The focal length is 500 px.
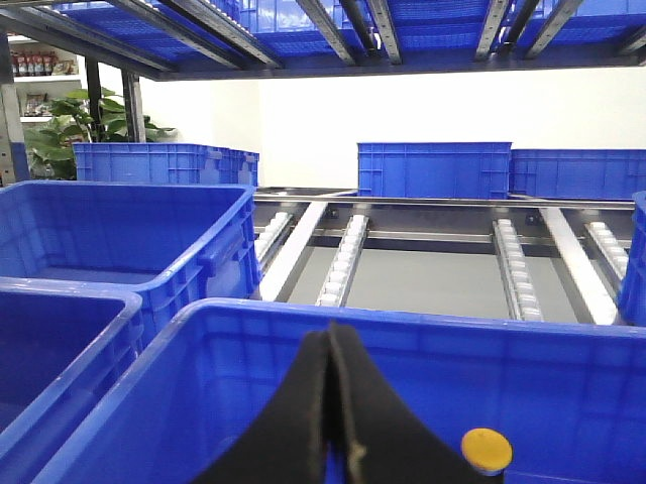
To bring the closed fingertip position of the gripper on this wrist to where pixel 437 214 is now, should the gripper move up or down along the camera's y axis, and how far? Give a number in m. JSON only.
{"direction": "up", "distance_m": 0.067}

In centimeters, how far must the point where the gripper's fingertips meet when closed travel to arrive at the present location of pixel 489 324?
32.9

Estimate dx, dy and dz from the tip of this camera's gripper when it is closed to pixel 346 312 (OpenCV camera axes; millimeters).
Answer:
(21, 41, 324)

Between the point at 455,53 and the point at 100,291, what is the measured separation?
1789mm

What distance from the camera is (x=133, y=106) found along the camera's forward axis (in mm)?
2121

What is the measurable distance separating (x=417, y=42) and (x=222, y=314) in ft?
5.44

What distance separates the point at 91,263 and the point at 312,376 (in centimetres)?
90.4

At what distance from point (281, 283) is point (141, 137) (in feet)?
5.36

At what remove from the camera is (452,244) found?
1.09 meters

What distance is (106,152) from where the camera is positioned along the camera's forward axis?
1.65 m

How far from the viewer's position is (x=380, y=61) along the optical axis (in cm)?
200.3

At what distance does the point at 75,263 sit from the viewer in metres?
0.90

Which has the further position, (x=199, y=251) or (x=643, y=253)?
(x=643, y=253)

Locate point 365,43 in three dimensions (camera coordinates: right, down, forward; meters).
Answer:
(0.170, -0.690, 1.844)

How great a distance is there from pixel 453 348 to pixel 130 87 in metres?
2.03

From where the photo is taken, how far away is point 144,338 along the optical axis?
49.5cm

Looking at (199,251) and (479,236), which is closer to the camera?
(199,251)

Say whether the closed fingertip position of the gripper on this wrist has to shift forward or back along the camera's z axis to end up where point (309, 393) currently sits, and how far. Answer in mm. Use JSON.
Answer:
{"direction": "back", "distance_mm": 32}

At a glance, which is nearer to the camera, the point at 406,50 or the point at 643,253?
the point at 643,253

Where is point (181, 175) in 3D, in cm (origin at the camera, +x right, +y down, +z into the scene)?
(-45.1, -17.8, 162.2)

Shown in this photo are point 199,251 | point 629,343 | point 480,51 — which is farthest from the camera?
point 480,51

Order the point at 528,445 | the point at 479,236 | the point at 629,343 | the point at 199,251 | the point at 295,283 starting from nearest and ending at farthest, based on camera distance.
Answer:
the point at 629,343
the point at 528,445
the point at 199,251
the point at 295,283
the point at 479,236

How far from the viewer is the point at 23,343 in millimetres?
535

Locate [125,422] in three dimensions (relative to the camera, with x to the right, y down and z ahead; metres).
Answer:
(-0.139, 0.138, 0.359)

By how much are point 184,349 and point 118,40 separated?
1688mm

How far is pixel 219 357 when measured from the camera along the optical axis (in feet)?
1.57

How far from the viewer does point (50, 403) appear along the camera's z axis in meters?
0.36
